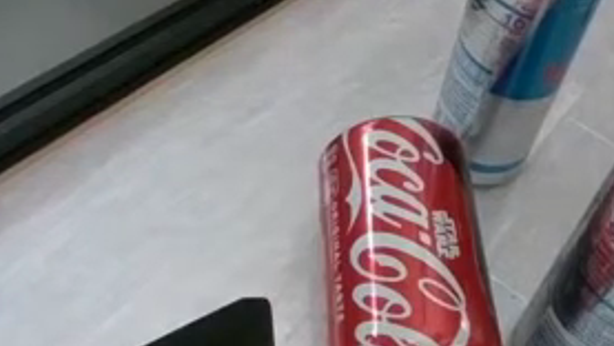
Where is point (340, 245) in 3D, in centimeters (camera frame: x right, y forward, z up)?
(1.3, 27.1, -2.7)

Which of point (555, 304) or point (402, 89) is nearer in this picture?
point (555, 304)

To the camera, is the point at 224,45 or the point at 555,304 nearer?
the point at 555,304

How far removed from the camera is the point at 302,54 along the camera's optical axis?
0.41 meters

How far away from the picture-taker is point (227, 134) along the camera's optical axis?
36.9 centimetres

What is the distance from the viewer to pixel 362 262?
25.8 cm

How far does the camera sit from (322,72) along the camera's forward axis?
0.40 m

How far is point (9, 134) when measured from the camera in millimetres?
347

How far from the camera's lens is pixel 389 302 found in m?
0.24

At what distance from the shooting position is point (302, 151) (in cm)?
36.5

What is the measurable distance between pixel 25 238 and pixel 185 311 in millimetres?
74

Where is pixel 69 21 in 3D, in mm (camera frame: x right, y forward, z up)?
(-475, 1627, 311)

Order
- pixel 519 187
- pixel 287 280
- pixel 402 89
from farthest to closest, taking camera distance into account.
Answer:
1. pixel 402 89
2. pixel 519 187
3. pixel 287 280

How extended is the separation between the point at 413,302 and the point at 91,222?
0.516ft

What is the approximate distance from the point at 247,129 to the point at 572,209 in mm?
171

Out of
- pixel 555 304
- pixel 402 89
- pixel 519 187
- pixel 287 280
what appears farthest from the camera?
pixel 402 89

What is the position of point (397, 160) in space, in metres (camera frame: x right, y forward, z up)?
(0.036, 0.280, 0.005)

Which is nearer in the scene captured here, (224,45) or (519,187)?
(519,187)

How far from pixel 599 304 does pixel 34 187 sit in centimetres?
24.5

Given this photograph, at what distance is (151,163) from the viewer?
355mm

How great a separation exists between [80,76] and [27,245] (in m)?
0.09

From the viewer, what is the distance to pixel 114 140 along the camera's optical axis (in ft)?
1.19

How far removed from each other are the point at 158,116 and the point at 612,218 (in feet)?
0.76
